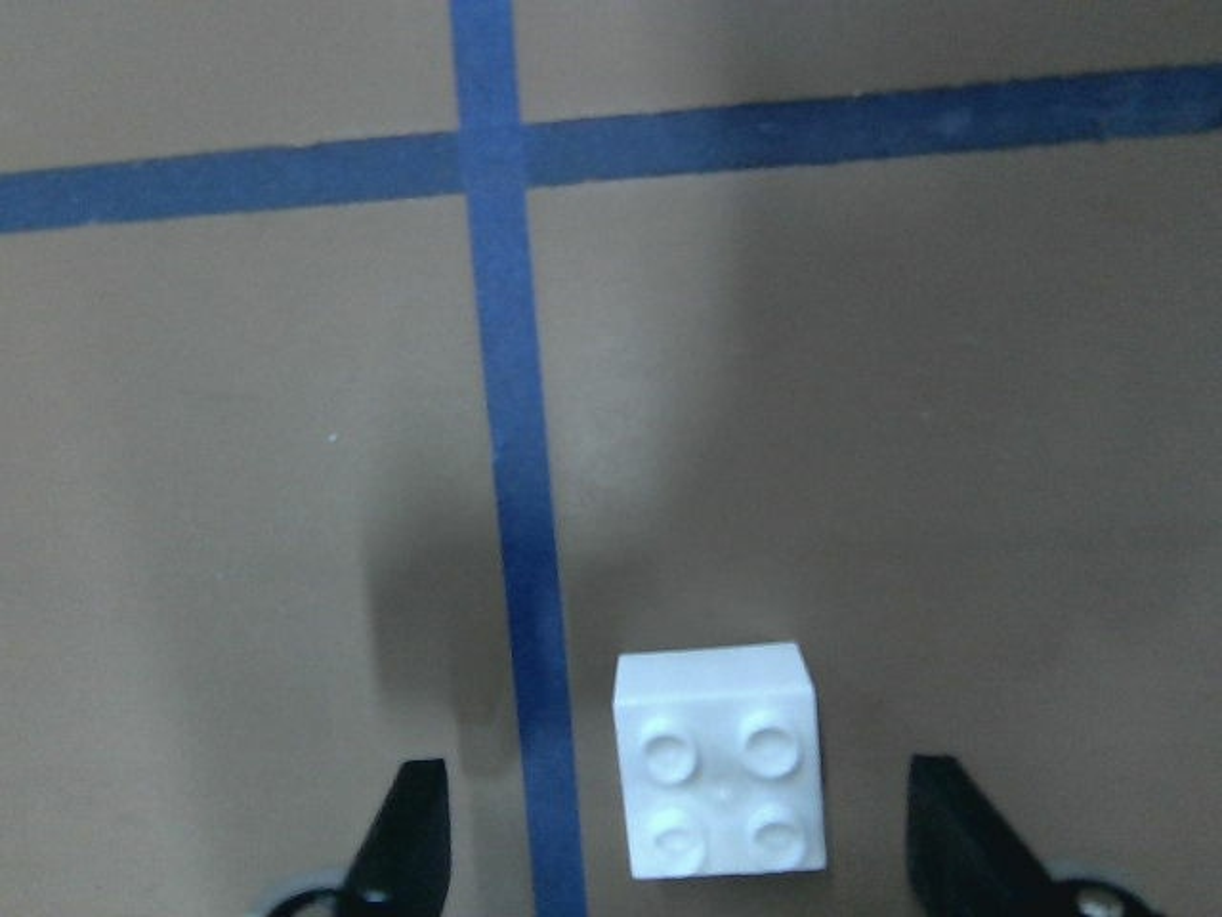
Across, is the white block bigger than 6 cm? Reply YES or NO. NO
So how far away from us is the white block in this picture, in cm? Roughly 14.2 cm
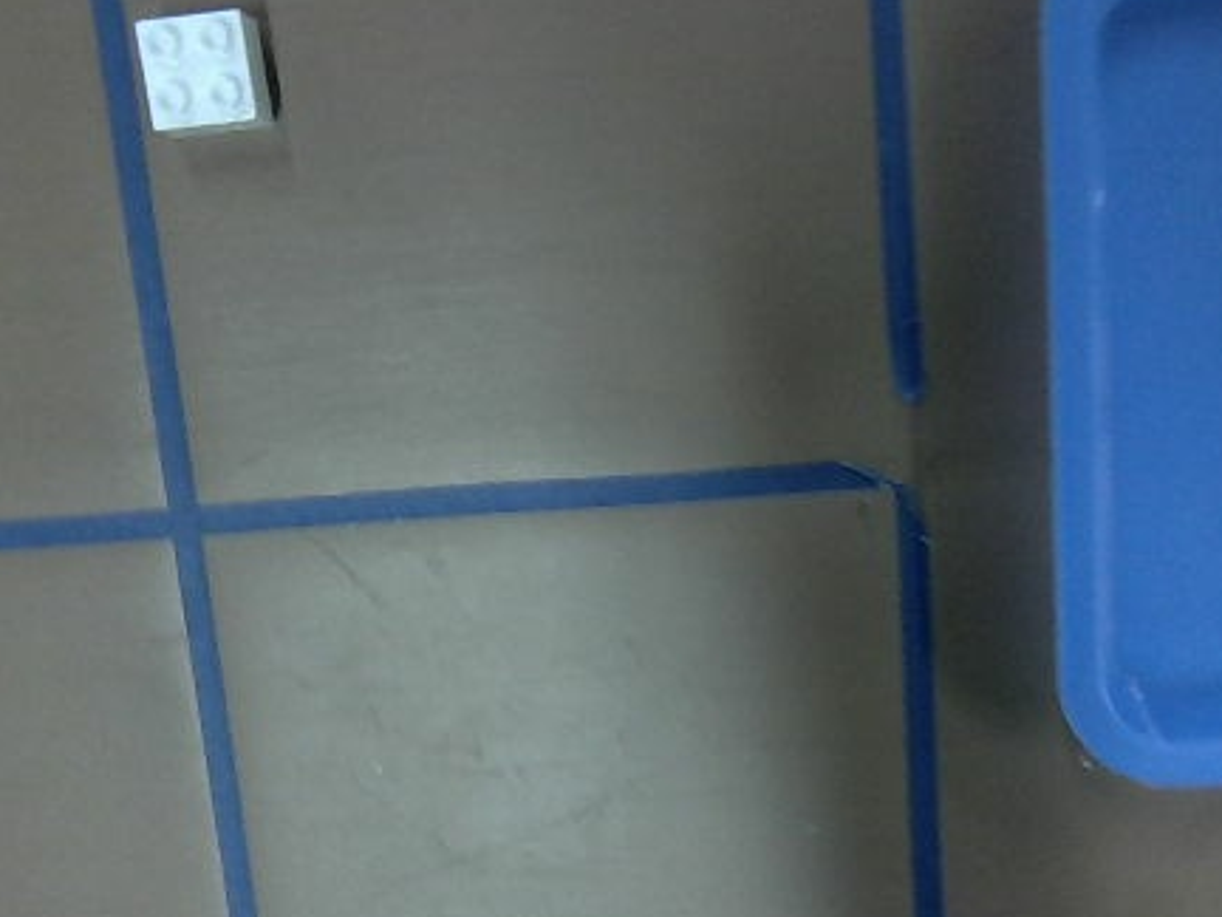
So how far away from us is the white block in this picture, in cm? Roughly 39.0 cm
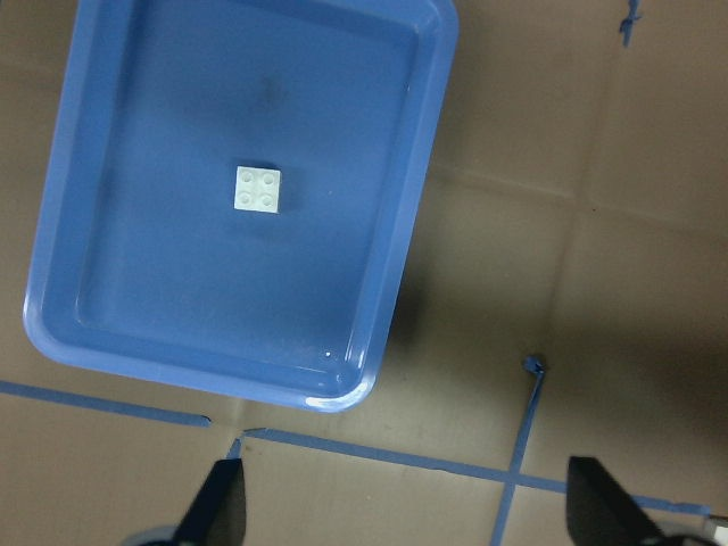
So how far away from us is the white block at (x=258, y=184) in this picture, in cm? Roughly 39.5 cm
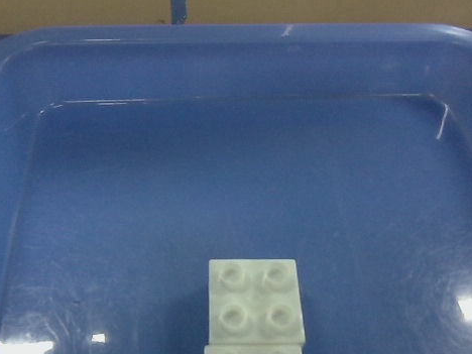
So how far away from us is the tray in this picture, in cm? Roughly 22.4 cm
